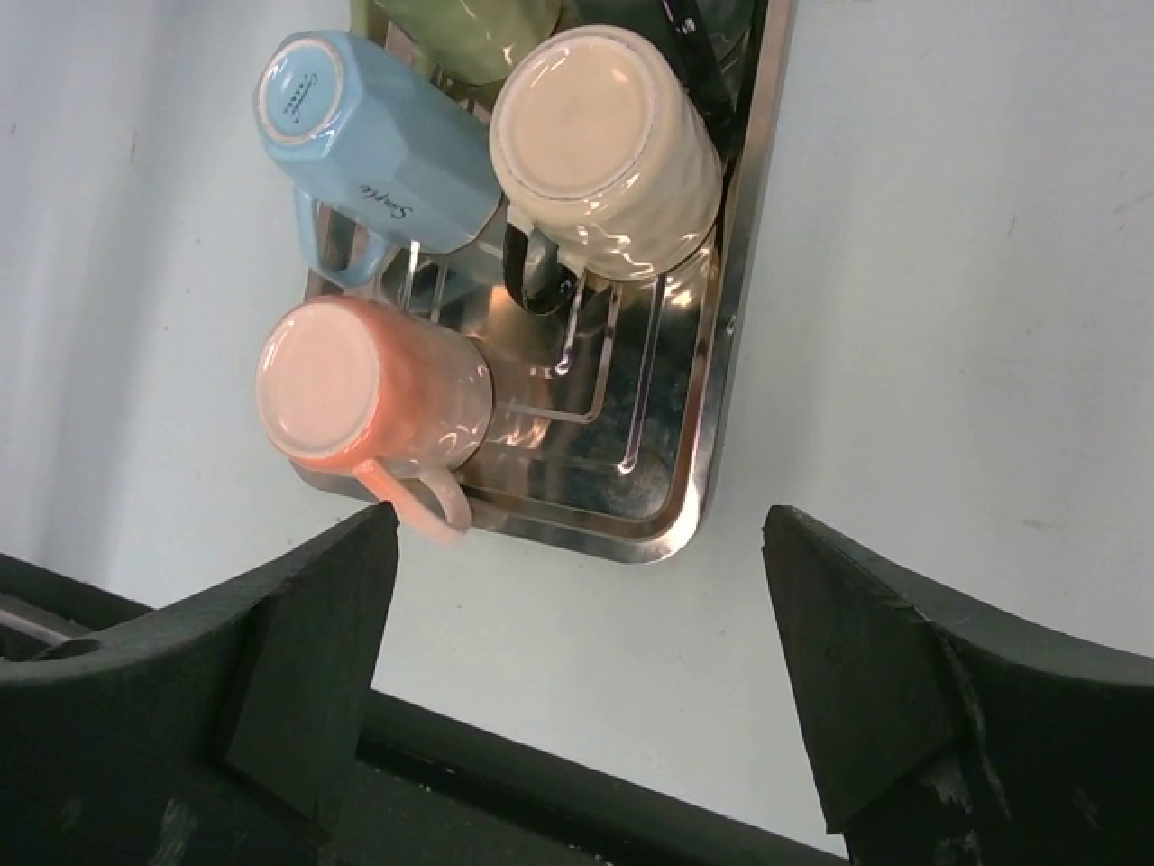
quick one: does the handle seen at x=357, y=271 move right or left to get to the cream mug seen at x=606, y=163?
right
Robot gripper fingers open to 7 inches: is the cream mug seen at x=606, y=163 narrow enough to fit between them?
yes
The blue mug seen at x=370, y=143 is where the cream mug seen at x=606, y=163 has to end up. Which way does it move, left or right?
left
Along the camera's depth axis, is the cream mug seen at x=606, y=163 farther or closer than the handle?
closer
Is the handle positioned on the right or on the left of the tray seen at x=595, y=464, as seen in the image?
left
